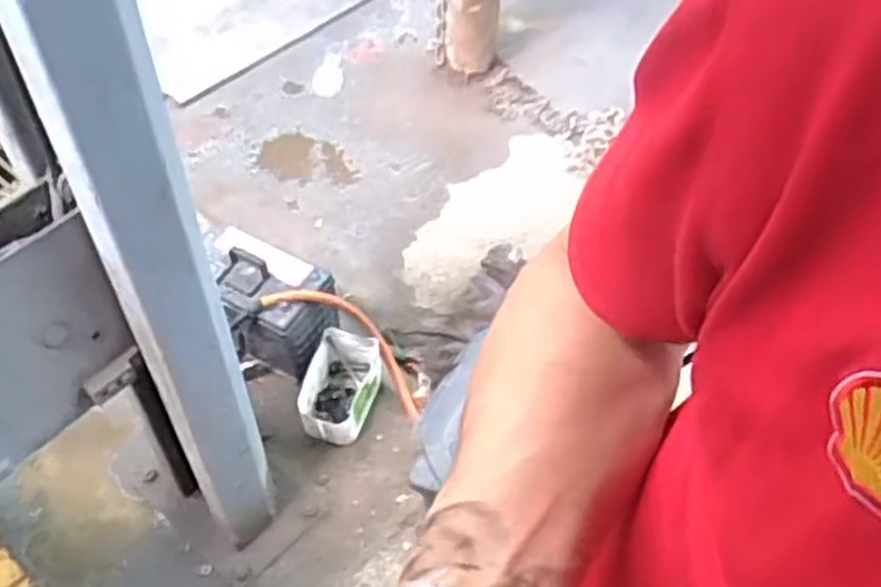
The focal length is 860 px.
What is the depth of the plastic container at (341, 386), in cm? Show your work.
Edges: (366, 336), (322, 442)
Real size ≈ 23.4 cm
Size in the image = sqrt((366 - 322)^2 + (442 - 336)^2) = 115 px
Depth = focal length * real size / size in the image = 860 * 23.4 / 115 = 175.0 cm
